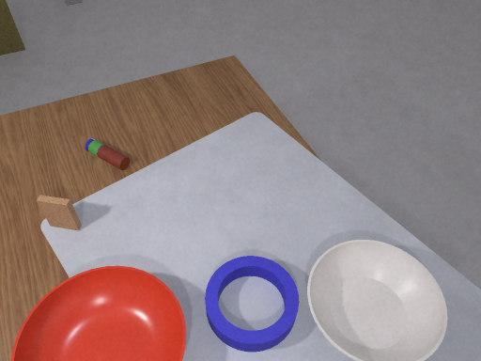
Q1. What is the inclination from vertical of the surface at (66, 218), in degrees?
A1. 0

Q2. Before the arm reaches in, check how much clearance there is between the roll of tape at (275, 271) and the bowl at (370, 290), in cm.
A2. 1.3

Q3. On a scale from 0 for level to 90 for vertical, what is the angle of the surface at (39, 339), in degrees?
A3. 48

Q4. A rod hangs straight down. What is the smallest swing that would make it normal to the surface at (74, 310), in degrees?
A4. 37

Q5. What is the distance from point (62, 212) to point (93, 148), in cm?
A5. 13.3

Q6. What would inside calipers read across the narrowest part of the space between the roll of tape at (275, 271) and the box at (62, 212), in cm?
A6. 19.1

